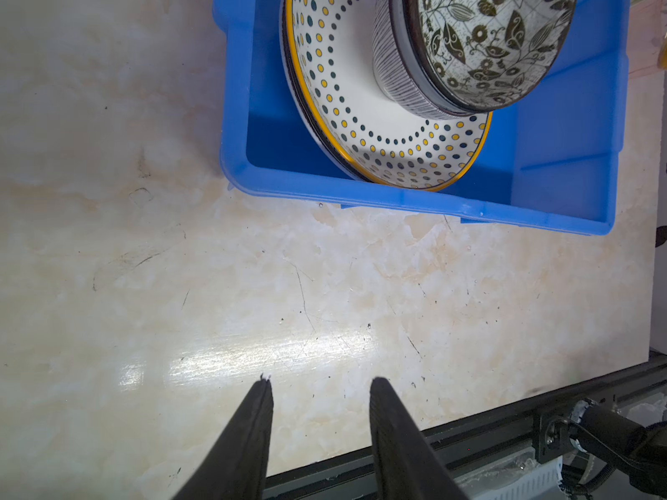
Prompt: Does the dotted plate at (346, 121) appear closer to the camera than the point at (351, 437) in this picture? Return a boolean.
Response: True

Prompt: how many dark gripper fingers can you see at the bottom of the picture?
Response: there are two gripper fingers.

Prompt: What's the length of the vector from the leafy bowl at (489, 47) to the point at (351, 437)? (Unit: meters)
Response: 0.343 m

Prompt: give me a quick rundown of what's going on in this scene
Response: a blue plastic bin holding patterned dishes sits on a shiny cream, marble-look surface with some scuffs on it. a dotted plate with a yellow rim is in the bin, with a leaf-patterned bowl on top of it. dark gripper fingers poke in from the bottom, and there's a dark metal rail and some equipment in the lower right.

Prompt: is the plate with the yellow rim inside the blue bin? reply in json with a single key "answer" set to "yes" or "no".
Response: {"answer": "yes"}

